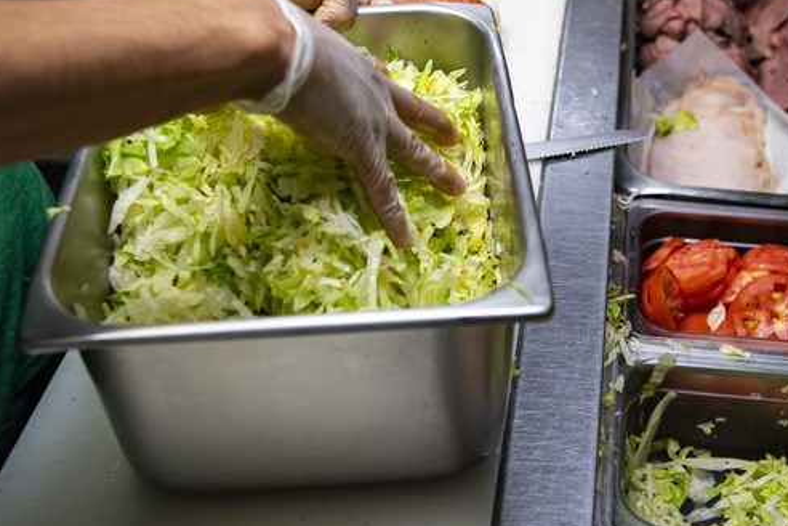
> Find which of the metal food pan at pixel (x=322, y=356) and pixel (x=72, y=428) lies farther from the camera. Use a full sentence.
Between pixel (x=72, y=428) and the metal food pan at pixel (x=322, y=356), the one that lies farther from the camera is pixel (x=72, y=428).
> From the camera's point of view, is the latex glove at pixel (x=356, y=116) more than 43 cm away?
yes
> What's the distance to pixel (x=409, y=384) from the camera position? A rough figure will do. Use a full sentence.
Pixel (x=409, y=384) is at a depth of 60 cm.
> what is distance of pixel (x=72, y=84) to the camera
A rough figure will do. Use a full sentence.
Pixel (x=72, y=84) sits 52 cm from the camera.
